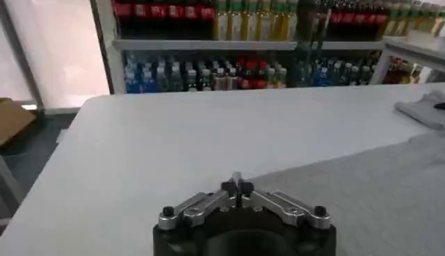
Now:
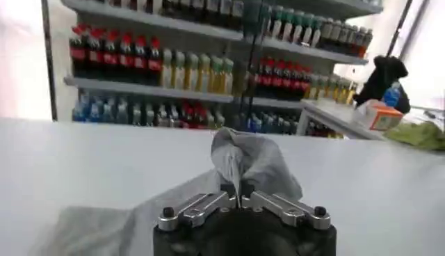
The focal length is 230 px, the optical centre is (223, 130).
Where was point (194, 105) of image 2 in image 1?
[252, 58]
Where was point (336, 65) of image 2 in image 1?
out of view
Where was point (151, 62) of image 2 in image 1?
[204, 10]
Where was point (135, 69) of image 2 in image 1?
[187, 20]
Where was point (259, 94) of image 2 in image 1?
[328, 37]
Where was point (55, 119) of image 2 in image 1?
[112, 89]
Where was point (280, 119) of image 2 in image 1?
[347, 64]
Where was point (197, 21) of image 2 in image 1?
out of view
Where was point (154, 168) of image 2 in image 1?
[331, 149]
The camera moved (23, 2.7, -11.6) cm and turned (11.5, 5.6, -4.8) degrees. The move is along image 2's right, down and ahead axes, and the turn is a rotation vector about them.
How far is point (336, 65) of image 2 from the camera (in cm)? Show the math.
In image 1: out of view, so can't triangulate
Depth by eye ≈ 193.3 cm
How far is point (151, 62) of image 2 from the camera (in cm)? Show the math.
In image 1: (204, 10)
Lens distortion: small
Corrected for the turn = (204, 10) rotated by (-11.5, -5.6, 4.8) degrees = (191, 61)
Parallax in x = 191 - 151 = 40 px
Pixels from centre = 191 - 223 = -32 px
Depth = (focal length * move right - pixels from centre * move ahead) / parallax = (230 * 23 - (-32) * (-11.6)) / 40 = (5290 - 371.2) / 40 = 4918.8 / 40 = 123.0 cm
